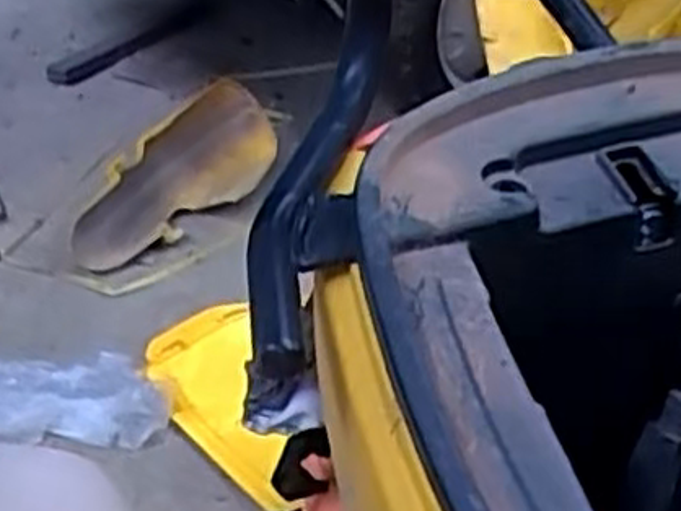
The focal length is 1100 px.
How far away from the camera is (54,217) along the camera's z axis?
154.9 centimetres

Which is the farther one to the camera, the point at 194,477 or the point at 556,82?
the point at 194,477

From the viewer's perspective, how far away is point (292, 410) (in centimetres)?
65.4

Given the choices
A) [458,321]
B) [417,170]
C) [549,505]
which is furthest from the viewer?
[417,170]

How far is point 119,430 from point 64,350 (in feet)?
0.369

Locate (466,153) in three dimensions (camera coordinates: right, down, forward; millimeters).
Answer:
(51, -41, 442)

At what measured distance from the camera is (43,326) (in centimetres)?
128.2

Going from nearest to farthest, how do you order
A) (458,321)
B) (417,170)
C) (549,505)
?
(549,505)
(458,321)
(417,170)

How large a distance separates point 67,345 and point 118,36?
2.853ft

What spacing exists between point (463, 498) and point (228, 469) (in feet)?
2.648

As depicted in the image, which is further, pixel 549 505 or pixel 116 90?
pixel 116 90

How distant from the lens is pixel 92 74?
179.5 cm

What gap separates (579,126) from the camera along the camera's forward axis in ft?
1.498

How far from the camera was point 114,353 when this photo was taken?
47.57 inches

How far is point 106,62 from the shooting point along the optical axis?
1853mm

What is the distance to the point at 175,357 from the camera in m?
1.194

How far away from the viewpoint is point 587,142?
45.6cm

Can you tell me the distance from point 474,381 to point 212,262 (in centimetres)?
102.5

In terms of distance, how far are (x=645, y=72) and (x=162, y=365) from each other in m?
0.810

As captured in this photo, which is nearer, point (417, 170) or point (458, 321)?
point (458, 321)

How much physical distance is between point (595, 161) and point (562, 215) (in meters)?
0.034

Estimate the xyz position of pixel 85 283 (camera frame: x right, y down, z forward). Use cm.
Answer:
(-30.9, 3.5, 134.6)

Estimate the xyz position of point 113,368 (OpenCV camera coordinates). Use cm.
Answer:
(-24.5, 12.2, 119.5)
